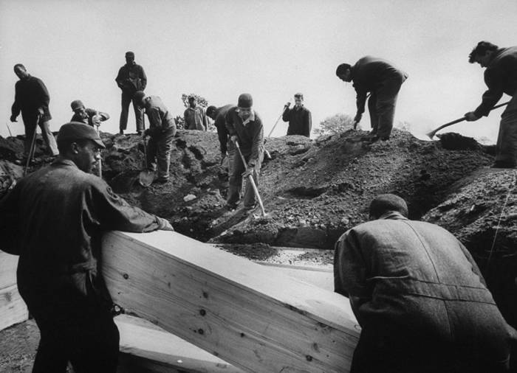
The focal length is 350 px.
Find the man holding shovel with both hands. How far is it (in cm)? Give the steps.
Position in the image: (248, 147)
Edges: (245, 93), (245, 208)
Span in the image = 208 - 93 = 115 px
Real span ~ 145.9 cm
Depth = focal length * real span / span in the image = 350 * 145.9 / 115 = 444.0 cm
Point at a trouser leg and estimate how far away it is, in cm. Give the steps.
Position in the image: (387, 105)
Edges: (381, 138), (392, 78)
Span in the image = sqrt((392 - 381)**2 + (138 - 78)**2) = 61 px
Real span ~ 81.4 cm
Depth = focal length * real span / span in the image = 350 * 81.4 / 61 = 467.0 cm
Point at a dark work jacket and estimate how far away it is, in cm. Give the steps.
Position in the image: (408, 274)
Edges: (335, 253), (492, 298)
Span in the image = sqrt((492 - 335)**2 + (298 - 253)**2) = 163 px
Real span ~ 66.6 cm
Depth = focal length * real span / span in the image = 350 * 66.6 / 163 = 143.0 cm
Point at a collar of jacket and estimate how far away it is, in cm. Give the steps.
Position in the image: (393, 216)
Edges: (380, 215), (408, 219)
Span in the image = sqrt((408 - 380)**2 + (219 - 215)**2) = 28 px
Real span ~ 13.3 cm
Depth = focal length * real span / span in the image = 350 * 13.3 / 28 = 166.2 cm
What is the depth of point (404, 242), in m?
1.458
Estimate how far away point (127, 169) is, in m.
6.256
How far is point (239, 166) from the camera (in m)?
4.549
